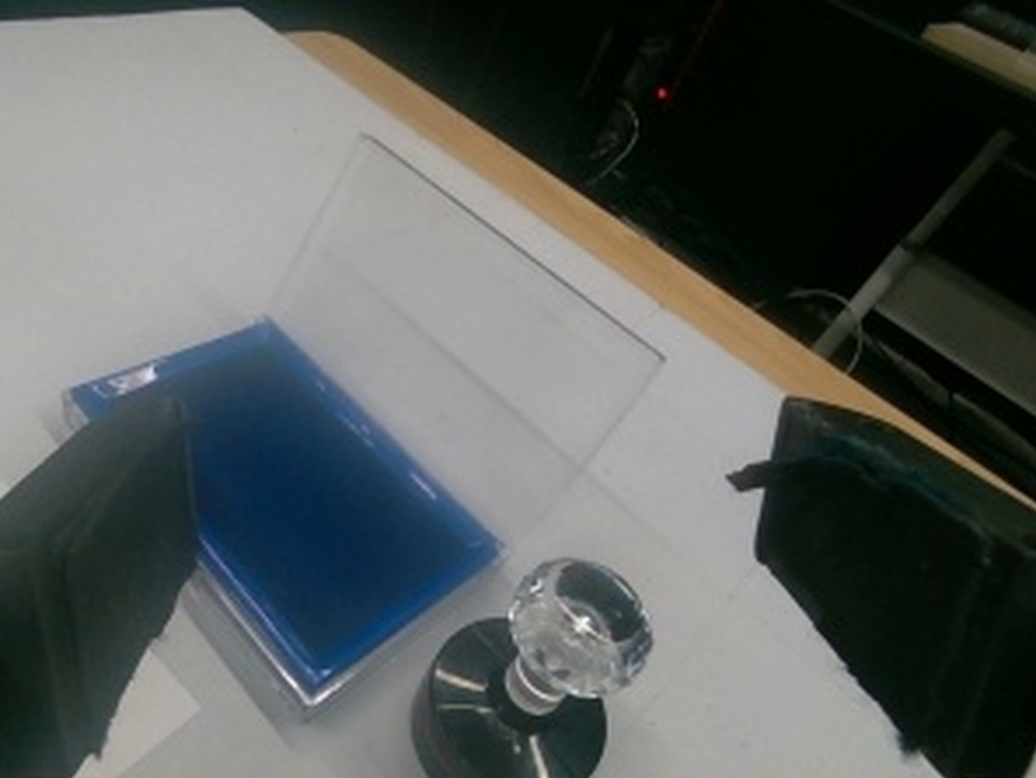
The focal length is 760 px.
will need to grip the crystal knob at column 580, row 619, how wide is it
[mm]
32 mm
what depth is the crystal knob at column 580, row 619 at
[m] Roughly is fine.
0.18 m
